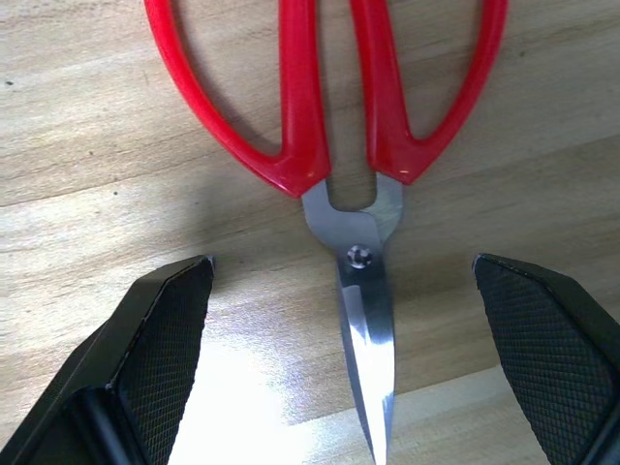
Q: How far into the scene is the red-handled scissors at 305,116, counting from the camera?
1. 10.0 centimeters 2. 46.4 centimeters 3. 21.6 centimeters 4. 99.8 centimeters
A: 1
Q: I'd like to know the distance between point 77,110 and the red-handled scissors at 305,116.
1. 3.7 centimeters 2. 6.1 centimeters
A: 2
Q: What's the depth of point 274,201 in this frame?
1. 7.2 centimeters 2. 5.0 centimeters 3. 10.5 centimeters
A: 3
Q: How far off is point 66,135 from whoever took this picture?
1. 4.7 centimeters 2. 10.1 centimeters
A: 2
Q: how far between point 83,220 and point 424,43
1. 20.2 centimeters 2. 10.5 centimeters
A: 2
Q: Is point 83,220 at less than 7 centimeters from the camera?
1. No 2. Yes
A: 1
